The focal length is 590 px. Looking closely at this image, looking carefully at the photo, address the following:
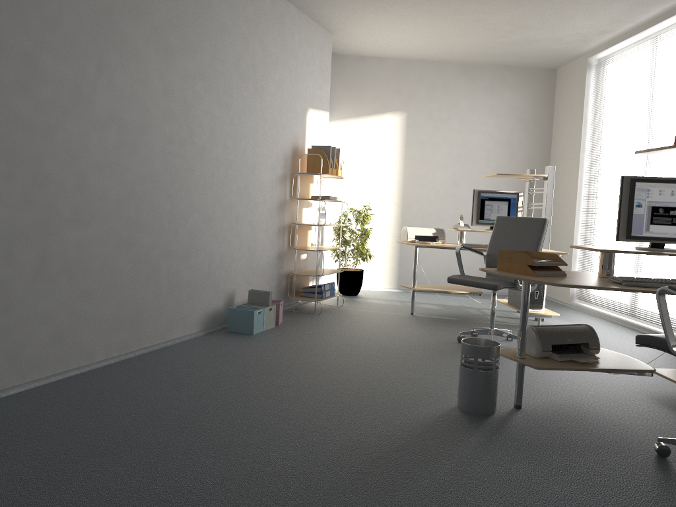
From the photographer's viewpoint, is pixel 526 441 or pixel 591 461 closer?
pixel 591 461

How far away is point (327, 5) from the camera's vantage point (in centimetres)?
564

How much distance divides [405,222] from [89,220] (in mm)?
4774

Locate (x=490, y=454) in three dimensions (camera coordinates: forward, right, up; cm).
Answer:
(257, 67, -88)

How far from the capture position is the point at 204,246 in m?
4.61

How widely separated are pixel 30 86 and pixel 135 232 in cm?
113

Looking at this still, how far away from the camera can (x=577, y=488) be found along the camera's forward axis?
2.29m

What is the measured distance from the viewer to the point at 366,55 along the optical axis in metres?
7.41

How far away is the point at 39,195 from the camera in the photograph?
3.17 metres

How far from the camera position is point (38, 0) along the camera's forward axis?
3076 millimetres

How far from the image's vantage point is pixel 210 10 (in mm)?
4469

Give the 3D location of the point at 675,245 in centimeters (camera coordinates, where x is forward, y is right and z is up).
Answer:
(545, 314, 8)

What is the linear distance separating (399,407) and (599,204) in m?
4.54

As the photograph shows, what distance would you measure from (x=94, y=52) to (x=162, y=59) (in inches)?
24.1

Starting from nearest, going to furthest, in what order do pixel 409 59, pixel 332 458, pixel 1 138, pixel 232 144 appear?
pixel 332 458, pixel 1 138, pixel 232 144, pixel 409 59

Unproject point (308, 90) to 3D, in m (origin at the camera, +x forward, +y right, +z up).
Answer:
(6.13, -0.31, 1.71)

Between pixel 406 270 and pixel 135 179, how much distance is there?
4.51 meters

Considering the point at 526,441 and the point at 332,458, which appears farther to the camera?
the point at 526,441

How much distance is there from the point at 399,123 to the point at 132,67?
4.37m

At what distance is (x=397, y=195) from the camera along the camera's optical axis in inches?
300

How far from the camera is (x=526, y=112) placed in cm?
765

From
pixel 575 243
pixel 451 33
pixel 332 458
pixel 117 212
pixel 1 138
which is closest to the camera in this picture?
pixel 332 458

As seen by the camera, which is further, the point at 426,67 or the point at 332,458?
the point at 426,67
